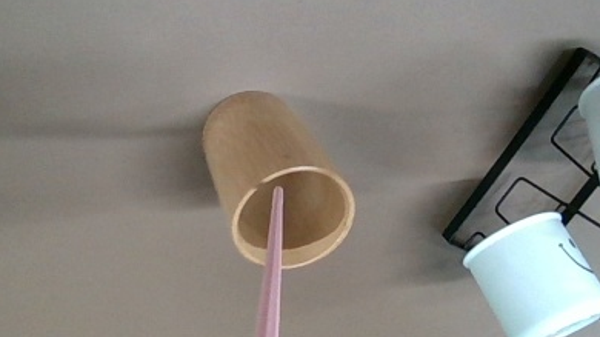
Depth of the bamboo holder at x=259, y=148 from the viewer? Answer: 0.392 meters
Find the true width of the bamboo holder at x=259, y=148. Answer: 0.077 meters
